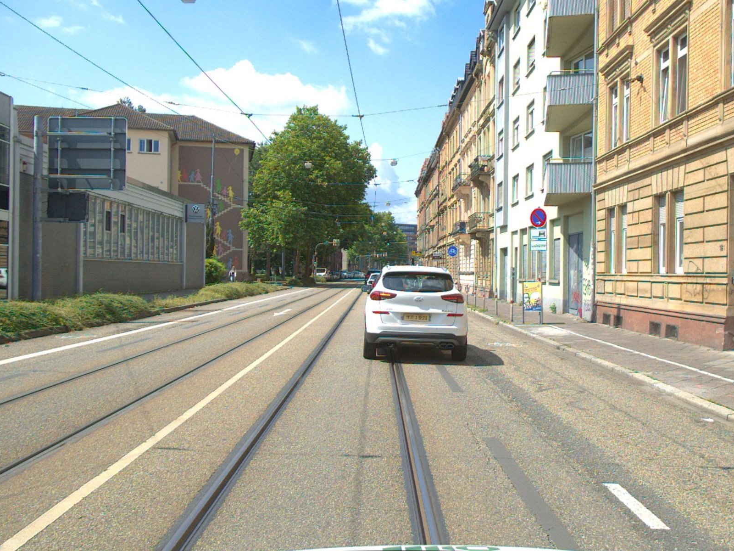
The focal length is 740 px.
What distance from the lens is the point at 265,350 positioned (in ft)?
46.3

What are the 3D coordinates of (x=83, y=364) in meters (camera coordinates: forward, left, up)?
(11.81, 4.42, -1.33)

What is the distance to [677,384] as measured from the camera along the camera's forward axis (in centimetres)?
1031

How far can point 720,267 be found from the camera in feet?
49.0

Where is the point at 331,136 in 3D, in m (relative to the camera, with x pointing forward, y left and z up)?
(75.76, 3.59, 13.49)

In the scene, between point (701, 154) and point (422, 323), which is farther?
point (701, 154)

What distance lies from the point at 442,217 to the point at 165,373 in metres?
69.8

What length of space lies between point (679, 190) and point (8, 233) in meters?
22.2

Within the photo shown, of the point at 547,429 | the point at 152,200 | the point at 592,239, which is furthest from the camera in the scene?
the point at 152,200

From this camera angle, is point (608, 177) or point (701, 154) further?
point (608, 177)

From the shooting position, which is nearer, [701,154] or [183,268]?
[701,154]

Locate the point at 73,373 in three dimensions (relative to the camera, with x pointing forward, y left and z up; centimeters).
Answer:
(1087, 421, -134)

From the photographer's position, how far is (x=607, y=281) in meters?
22.3

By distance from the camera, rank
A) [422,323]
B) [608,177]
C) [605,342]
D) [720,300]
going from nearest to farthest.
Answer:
[422,323] < [720,300] < [605,342] < [608,177]

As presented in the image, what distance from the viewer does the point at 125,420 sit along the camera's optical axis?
24.7 feet

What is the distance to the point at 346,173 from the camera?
73.6 meters

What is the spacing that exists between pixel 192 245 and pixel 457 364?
141 ft

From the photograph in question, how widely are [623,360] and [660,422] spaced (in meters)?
5.38

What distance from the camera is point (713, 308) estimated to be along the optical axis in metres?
15.2

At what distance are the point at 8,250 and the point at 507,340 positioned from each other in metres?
18.5

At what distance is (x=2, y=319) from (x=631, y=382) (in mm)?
12870

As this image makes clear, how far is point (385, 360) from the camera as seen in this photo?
43.1ft

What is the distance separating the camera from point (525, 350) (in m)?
15.5
